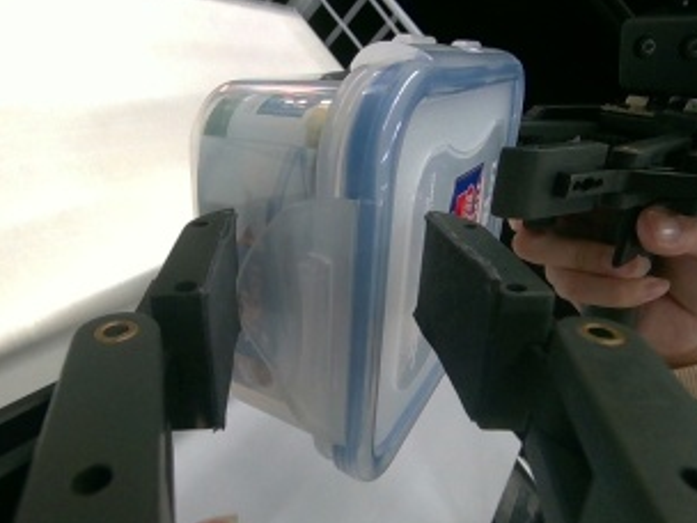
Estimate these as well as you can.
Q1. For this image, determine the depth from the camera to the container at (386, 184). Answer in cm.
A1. 10.2 centimetres

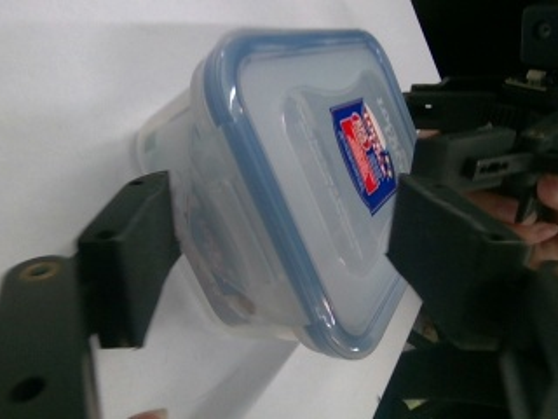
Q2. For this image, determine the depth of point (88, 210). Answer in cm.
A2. 10.5 centimetres

